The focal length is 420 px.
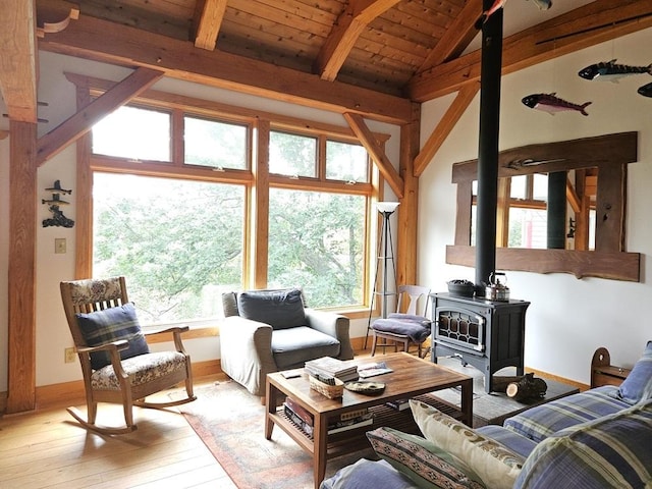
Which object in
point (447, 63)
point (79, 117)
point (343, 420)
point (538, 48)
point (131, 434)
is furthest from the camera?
point (447, 63)

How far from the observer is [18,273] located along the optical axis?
3061mm

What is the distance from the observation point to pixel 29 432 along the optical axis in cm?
281

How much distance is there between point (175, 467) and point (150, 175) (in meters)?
2.49

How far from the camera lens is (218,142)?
420cm

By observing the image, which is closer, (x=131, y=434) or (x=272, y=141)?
(x=131, y=434)

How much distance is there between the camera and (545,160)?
4.01 metres

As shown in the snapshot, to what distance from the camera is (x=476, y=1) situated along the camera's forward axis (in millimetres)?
4520

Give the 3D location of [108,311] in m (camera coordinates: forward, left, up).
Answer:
(3.11, 1.61, -0.49)

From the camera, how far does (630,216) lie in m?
3.46

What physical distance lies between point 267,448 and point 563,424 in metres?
1.69

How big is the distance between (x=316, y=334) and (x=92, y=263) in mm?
2010

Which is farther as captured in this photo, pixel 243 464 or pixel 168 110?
pixel 168 110

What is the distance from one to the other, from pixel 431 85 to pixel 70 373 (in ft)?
15.5

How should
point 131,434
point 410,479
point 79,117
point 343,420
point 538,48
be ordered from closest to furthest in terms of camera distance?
point 410,479, point 343,420, point 131,434, point 79,117, point 538,48

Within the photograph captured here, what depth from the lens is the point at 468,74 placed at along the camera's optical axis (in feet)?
15.0

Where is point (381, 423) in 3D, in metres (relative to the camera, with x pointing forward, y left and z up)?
(2.49, -0.33, -1.06)

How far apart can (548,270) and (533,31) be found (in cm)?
228

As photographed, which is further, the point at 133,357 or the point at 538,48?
the point at 538,48

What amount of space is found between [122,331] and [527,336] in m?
3.66

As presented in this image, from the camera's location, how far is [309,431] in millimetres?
2373

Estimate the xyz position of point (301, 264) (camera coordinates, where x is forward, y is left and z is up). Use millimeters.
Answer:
(4727, 281, -223)

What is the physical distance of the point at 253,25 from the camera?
405cm
